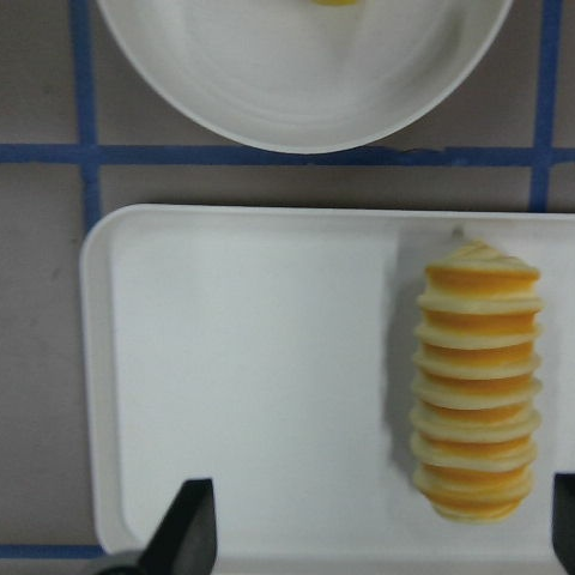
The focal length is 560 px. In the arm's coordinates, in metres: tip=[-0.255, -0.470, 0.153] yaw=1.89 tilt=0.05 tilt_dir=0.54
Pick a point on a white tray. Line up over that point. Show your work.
White tray: pixel (254, 383)
Spot straight below the gripper: (357, 345)
Error right in the image ≈ -0.059 m
Error up in the image ≈ -0.022 m
Image right, in the arm's axes = (cos(yaw), sin(yaw)) = (cos(1.89), sin(1.89)) = (-0.314, 0.949)
Image up, in the arm's axes = (-sin(yaw), cos(yaw)) = (-0.949, -0.314)
Move = error right * image right + error up * image up = -0.059 * (-0.314, 0.949) + (-0.022) * (-0.949, -0.314) = (0.039, -0.049) m
New position = tip + move = (-0.255, -0.470) + (0.039, -0.049) = (-0.216, -0.519) m
Distance to move = sqrt(0.039^2 + (-0.049)^2) = 0.063 m
Lined up already (within 0.02 m)? 0.063 >= 0.02, so no
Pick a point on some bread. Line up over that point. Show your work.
Bread: pixel (479, 377)
Spot straight below the gripper: (357, 345)
Error right in the image ≈ 0.057 m
Error up in the image ≈ -0.005 m
Image right, in the arm's axes = (cos(yaw), sin(yaw)) = (cos(1.89), sin(1.89)) = (-0.314, 0.949)
Image up, in the arm's axes = (-sin(yaw), cos(yaw)) = (-0.949, -0.314)
Move = error right * image right + error up * image up = 0.057 * (-0.314, 0.949) + (-0.005) * (-0.949, -0.314) = (-0.013, 0.056) m
New position = tip + move = (-0.255, -0.470) + (-0.013, 0.056) = (-0.268, -0.414) m
Distance to move = sqrt((-0.013)^2 + 0.056^2) = 0.057 m
Lined up already (within 0.02 m)? 0.057 >= 0.02, so no
